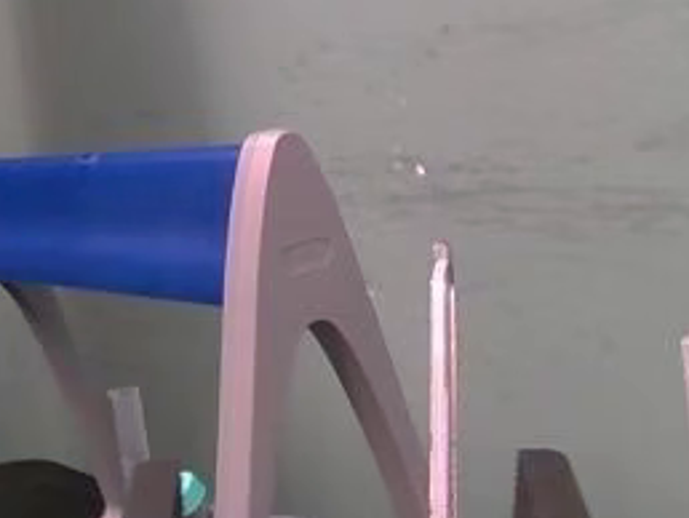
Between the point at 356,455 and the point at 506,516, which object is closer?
the point at 506,516

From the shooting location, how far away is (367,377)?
472 millimetres

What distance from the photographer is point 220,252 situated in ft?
1.47

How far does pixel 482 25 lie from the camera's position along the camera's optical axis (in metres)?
0.81

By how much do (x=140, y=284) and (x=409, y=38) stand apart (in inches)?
17.50

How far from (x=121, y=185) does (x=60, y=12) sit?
2.706 ft

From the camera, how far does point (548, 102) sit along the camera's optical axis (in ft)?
2.57

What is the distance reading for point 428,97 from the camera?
86.3 cm

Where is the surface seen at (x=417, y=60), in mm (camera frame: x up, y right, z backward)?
(165, 60, -863)

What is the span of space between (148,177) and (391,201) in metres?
0.45

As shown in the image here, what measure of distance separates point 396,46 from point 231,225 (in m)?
0.48

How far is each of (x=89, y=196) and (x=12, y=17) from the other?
2.972ft

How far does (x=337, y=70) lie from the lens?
0.94 meters

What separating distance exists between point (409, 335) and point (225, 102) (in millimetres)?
310

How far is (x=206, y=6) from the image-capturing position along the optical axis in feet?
3.43

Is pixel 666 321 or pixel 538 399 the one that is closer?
pixel 666 321

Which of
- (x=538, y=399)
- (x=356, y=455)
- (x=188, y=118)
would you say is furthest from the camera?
(x=188, y=118)

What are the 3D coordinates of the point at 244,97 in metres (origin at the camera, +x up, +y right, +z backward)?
(0.162, -0.100, -1.037)

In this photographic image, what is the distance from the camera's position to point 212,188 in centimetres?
45.4

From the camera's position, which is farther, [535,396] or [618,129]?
[535,396]

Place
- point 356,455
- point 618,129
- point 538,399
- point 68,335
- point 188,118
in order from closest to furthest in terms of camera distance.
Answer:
point 68,335, point 618,129, point 538,399, point 356,455, point 188,118

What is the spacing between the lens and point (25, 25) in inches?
51.66

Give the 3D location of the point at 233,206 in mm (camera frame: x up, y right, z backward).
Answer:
(22, -46, -432)
